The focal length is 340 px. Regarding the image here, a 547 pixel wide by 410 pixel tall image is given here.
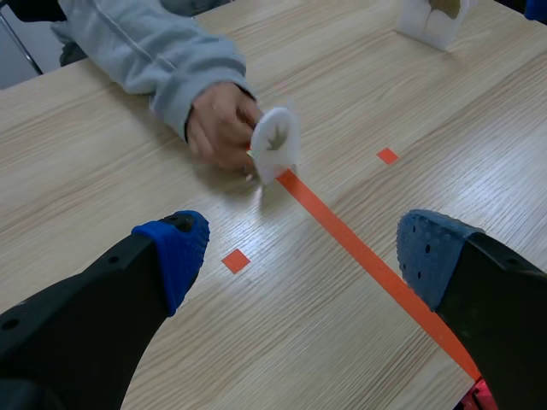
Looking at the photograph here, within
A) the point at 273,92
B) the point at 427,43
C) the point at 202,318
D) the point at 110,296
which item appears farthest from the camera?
the point at 427,43

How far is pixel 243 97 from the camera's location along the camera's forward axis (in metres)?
0.35

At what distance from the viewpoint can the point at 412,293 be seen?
0.31 m

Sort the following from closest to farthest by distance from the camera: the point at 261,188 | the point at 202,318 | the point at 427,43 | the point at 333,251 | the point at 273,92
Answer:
1. the point at 202,318
2. the point at 333,251
3. the point at 261,188
4. the point at 273,92
5. the point at 427,43

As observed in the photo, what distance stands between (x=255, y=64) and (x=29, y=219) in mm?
345

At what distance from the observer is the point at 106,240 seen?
0.34m

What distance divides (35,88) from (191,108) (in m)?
0.26

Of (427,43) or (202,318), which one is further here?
(427,43)

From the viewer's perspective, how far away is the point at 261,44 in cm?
50.6

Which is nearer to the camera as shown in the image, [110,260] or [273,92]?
[110,260]

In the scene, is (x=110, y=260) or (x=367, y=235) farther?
(x=367, y=235)

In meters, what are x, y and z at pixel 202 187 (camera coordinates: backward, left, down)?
(-0.371, 0.082, -0.027)

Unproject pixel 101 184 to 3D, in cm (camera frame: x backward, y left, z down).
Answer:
(-37.1, 19.4, -3.0)

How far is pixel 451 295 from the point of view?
99mm

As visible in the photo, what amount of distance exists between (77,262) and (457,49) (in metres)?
0.59

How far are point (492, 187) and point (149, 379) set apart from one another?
15.74 inches

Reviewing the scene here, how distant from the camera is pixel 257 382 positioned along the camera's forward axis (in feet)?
0.90

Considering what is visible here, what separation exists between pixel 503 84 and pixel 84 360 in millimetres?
578

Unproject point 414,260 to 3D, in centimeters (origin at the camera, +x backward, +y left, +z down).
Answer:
(-11.5, -4.8, 1.7)

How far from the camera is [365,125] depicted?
424 millimetres

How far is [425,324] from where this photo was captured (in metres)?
0.30

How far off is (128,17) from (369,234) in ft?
1.21

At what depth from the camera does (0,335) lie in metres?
0.06
